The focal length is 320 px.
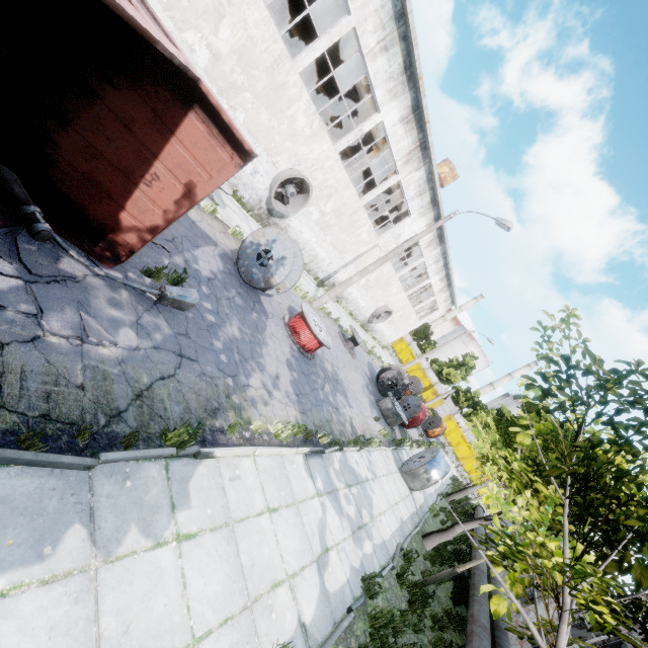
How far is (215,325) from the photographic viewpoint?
7574mm

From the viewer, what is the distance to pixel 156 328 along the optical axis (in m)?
5.73

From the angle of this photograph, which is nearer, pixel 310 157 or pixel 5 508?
pixel 5 508

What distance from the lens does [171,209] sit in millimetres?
5332

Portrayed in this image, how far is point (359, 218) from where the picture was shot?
20.4m

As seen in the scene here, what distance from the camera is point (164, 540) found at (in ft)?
12.5

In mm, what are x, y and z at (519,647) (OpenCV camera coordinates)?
(7870, 12995, 13016)

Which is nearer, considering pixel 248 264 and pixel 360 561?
pixel 360 561

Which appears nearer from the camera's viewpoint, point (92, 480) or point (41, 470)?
point (41, 470)

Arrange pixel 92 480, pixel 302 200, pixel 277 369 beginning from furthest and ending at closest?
pixel 302 200 → pixel 277 369 → pixel 92 480

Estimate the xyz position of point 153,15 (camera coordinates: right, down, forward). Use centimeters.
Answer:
(-190, -344, 362)

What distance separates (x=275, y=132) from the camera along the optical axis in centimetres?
1416

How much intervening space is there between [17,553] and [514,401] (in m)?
90.6

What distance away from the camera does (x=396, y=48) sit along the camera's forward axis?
1333cm

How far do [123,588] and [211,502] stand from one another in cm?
154

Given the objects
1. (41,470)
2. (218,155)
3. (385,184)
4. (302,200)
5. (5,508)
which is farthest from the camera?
(385,184)

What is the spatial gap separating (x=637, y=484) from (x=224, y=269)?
380 inches

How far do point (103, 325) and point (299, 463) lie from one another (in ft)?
16.2

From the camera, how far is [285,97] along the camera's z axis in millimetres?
13195

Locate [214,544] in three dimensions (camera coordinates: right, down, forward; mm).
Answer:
(-1475, 2958, 4352)

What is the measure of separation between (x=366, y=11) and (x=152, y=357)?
1445cm

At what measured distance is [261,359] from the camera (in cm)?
872

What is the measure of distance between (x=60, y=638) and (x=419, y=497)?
15.5 metres
